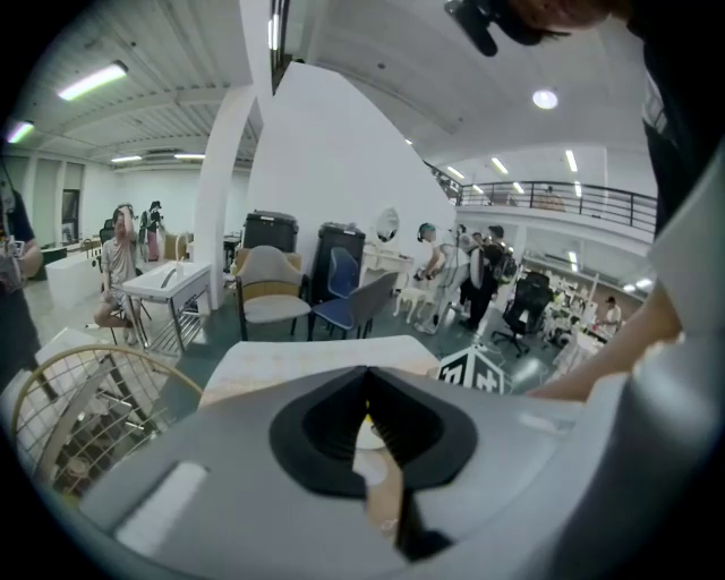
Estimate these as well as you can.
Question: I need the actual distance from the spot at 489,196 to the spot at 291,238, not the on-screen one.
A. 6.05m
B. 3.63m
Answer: A

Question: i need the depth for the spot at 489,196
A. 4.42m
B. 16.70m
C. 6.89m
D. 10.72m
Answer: A

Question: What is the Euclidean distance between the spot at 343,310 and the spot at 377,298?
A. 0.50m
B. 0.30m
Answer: B

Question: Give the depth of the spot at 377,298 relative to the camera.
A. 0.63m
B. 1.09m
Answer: B

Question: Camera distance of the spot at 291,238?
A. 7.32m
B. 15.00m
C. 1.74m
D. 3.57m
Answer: C

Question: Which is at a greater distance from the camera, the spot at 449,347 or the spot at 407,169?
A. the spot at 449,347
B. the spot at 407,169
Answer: B

